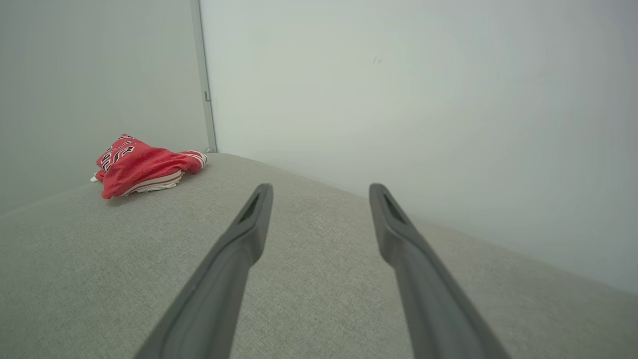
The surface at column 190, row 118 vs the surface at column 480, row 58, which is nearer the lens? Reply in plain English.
The surface at column 480, row 58 is in front.
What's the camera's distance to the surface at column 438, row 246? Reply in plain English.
That's 345 millimeters.
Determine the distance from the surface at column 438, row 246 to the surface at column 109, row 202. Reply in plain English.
They're about 526 millimeters apart.
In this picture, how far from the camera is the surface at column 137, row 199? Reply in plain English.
401 millimeters from the camera.
